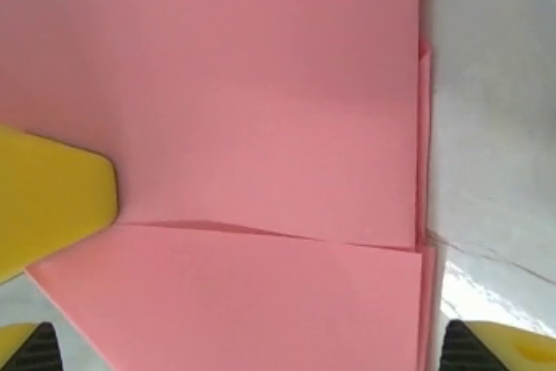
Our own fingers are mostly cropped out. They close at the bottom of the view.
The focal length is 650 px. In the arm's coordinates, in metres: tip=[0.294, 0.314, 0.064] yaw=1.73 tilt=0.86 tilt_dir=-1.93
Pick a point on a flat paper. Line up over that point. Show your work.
Flat paper: at (215, 45)
Spot straight below the gripper: (440, 268)
Gap right in the image ≈ -0.047 m
Gap up in the image ≈ 0.047 m
Image right, in the arm's axes = (cos(yaw), sin(yaw)) = (cos(1.73), sin(1.73)) = (-0.159, 0.987)
Image up, in the arm's axes = (-sin(yaw), cos(yaw)) = (-0.987, -0.159)
Move = gap right × image right + gap up × image up = -0.047 × (-0.159, 0.987) + 0.047 × (-0.987, -0.159) = (-0.039, -0.054) m
New position = tip + move = (0.294, 0.314) + (-0.039, -0.054) = (0.255, 0.260) m
Distance to move = √((-0.039)² + (-0.054)²) = 0.067 m
Lined up already (within 0.02 m)? 0.067 ≥ 0.02, so no
